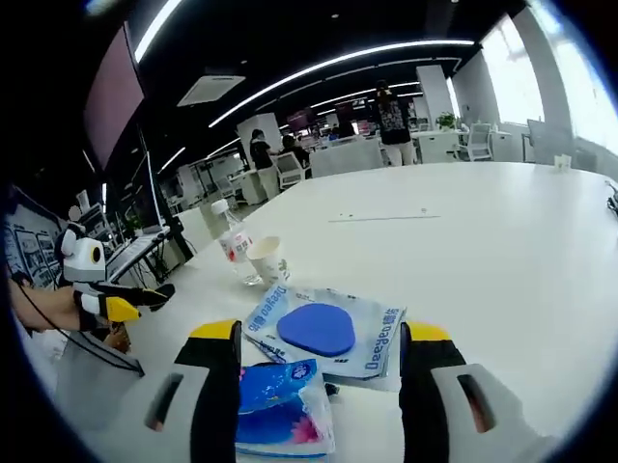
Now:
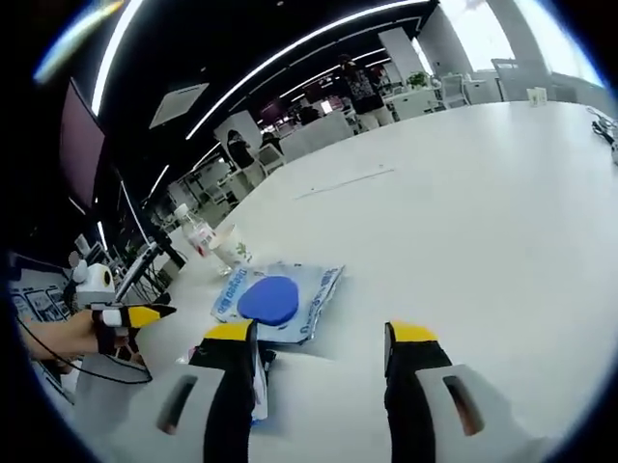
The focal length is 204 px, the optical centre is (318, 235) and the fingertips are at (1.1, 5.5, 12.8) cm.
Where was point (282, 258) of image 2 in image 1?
[329, 285]
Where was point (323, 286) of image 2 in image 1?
[388, 325]
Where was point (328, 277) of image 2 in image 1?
[391, 317]
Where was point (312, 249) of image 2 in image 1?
[354, 278]
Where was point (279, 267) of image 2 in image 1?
[329, 295]
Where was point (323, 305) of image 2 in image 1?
[391, 344]
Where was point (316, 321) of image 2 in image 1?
[386, 359]
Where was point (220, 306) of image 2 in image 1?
[252, 323]
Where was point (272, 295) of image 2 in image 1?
[325, 324]
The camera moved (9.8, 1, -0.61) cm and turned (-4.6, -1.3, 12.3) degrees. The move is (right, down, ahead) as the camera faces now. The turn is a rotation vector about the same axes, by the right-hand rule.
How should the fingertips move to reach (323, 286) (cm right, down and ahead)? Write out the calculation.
In image 1: (388, 325)
Lens distortion: too large to triangulate
Estimated depth: about 22.4 cm
Right of the camera: about 0.6 cm
Down from the camera: about 5.9 cm
Offset = (right, down, depth) - fingertips = (0.6, 5.9, 22.4) - (1.1, 5.5, 12.8) = (-0.5, 0.4, 9.6) cm
Would closing now pinch that exact spot? no
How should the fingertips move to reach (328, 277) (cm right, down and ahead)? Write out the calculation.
In image 1: (391, 317)
Lens distortion: too large to triangulate
Estimated depth: about 23.3 cm
Right of the camera = (x - centre x) * depth / focal length = (328 - 318) * 23.3 / 204 = 1.1 cm
Down from the camera = (y - centre y) * depth / focal length = (277 - 235) * 23.3 / 204 = 4.8 cm
Offset = (right, down, depth) - fingertips = (1.1, 4.8, 23.3) - (1.1, 5.5, 12.8) = (0.0, -0.7, 10.5) cm
Would closing now pinch that exact spot? no
